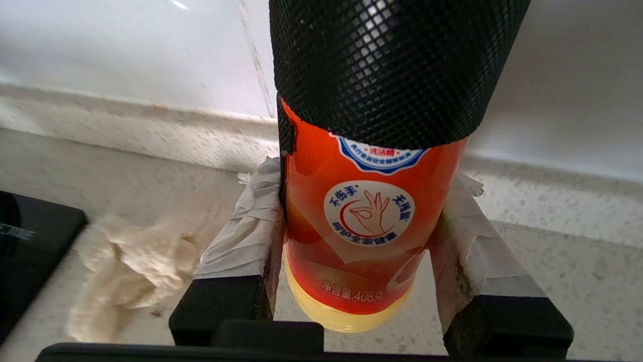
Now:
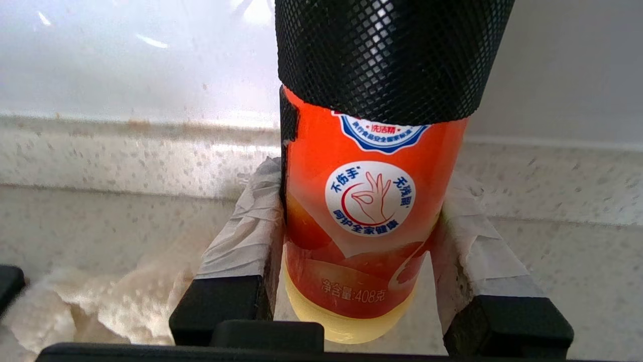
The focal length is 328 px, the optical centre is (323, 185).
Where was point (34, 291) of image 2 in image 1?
[92, 230]
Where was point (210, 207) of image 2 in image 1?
[216, 176]
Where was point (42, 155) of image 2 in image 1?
[94, 126]
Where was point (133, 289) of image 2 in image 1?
[144, 245]
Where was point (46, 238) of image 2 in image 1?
[100, 189]
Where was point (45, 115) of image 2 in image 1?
[94, 95]
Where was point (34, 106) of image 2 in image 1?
[85, 88]
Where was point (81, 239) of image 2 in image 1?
[123, 192]
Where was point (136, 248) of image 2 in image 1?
[159, 204]
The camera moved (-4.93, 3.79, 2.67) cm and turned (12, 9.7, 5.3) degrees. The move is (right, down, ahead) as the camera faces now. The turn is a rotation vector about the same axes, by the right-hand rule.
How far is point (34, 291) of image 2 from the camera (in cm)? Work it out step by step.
In image 1: (92, 230)
Lens distortion: small
With the camera's turn undone = (92, 230) rotated by (-12, -9.7, -5.3) degrees = (-14, 346)
Disparity in y = 346 − 291 = 55 px
Pixels from centre = 346 − 185 = 161 px
Depth = (focal length × move down − pixels from centre × move ahead) ÷ disparity = (328 × 3.79 − 161 × 2.67) ÷ 55 = (1243.12 − 429.87) ÷ 55 = 813.25 ÷ 55 = 14.8 cm
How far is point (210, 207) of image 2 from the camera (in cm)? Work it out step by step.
In image 1: (216, 176)
Lens distortion: small
With the camera's turn undone = (216, 176) rotated by (-12, -9.7, -5.3) degrees = (150, 261)
Disparity in x = 150 − 210 = -60 px
Pixels from centre = 150 − 323 = -173 px
Depth = (focal length × move right − pixels from centre × move ahead) ÷ disparity = (328 × (-4.93) − (-173) × 2.67) ÷ (-60) = (-1617.04 − (-461.91)) ÷ (-60) = -1155.13 ÷ (-60) = 19.3 cm
